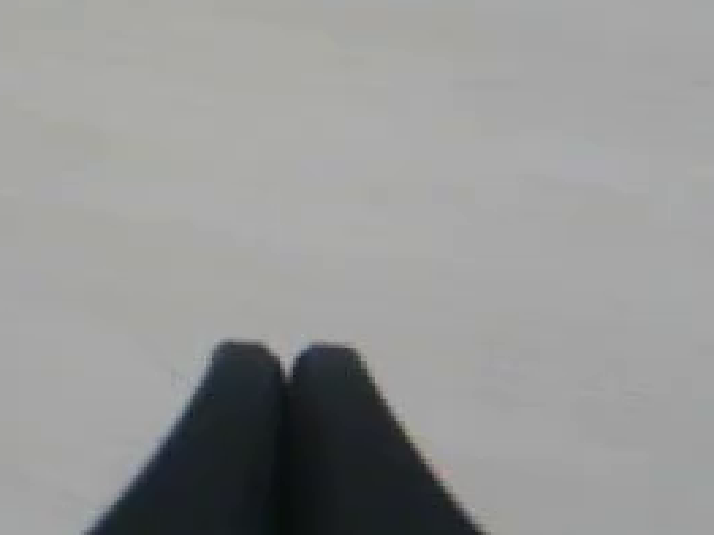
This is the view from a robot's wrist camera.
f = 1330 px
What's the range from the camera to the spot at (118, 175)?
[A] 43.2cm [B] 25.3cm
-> A
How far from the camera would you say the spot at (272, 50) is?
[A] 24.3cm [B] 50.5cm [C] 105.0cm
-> B
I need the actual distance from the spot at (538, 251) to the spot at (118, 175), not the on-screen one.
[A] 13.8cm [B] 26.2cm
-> A
